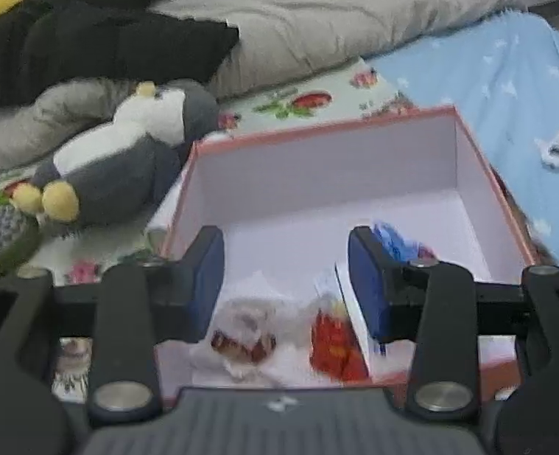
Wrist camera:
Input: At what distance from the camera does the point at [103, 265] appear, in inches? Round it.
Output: 26
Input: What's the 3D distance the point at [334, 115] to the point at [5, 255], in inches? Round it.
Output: 21
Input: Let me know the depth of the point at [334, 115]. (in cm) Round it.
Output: 84
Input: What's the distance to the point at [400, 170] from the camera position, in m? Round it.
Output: 0.64
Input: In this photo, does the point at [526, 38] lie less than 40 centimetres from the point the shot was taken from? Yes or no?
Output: No.
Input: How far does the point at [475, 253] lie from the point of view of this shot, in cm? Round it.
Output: 57
